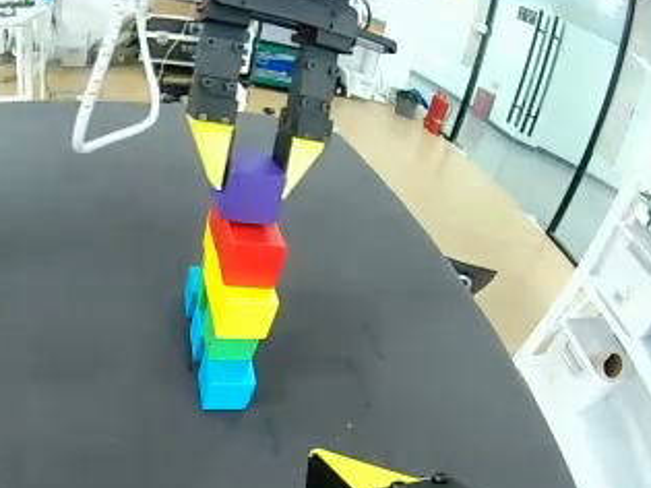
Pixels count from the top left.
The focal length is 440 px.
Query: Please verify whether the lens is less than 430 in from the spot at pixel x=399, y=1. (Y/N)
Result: Y
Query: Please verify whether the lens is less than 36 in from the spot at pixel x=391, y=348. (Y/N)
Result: Y
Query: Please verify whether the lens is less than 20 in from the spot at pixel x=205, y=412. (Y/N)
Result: Y
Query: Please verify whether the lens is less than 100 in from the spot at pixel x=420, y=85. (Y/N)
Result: N
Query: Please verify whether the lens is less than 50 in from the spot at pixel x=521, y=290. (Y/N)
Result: N
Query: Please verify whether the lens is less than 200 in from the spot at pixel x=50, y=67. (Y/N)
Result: Y
